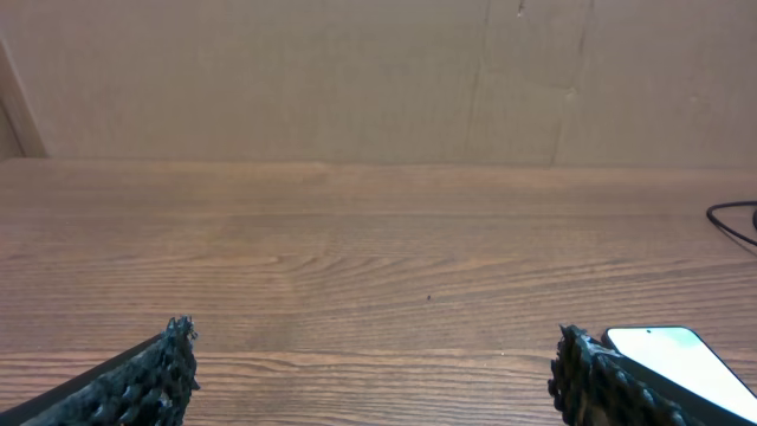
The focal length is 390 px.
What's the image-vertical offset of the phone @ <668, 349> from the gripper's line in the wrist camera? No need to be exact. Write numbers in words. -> down by one hundred fifty-four millimetres
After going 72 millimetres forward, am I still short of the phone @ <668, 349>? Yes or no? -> yes
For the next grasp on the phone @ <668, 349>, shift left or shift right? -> right
